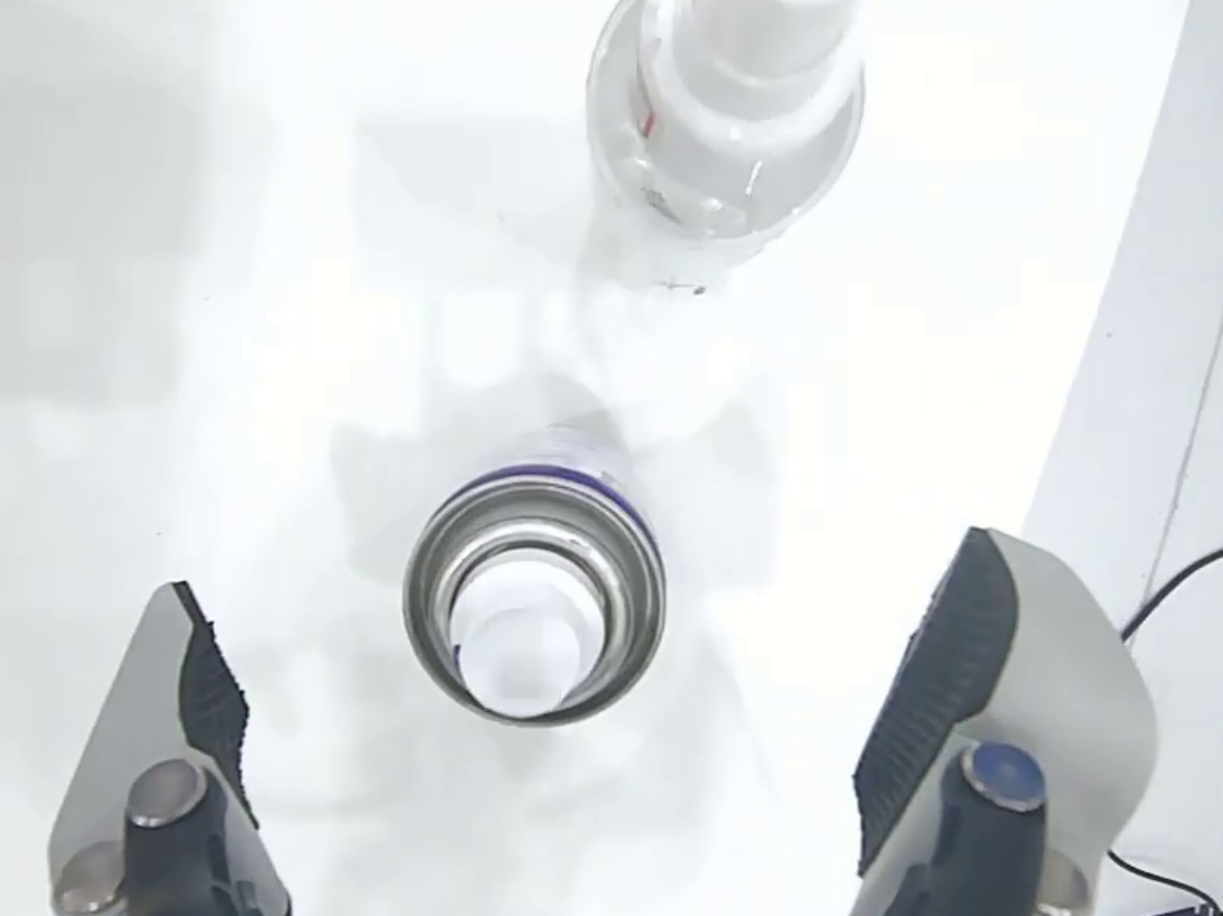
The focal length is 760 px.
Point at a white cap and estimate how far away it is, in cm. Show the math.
Location: (523, 613)
Edge pixels: (468, 687), (581, 574)
Size in the image = √((581 − 468)² + (687 − 574)²) = 160 px
Real size ≈ 2.3 cm
Distance = focal length × real size ÷ size in the image = 760 × 2.3 ÷ 160 = 10.9 cm
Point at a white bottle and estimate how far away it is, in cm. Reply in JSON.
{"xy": [724, 100], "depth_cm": 8.1}
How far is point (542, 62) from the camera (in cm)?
18.7
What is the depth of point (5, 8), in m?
0.19
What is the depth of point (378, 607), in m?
0.22
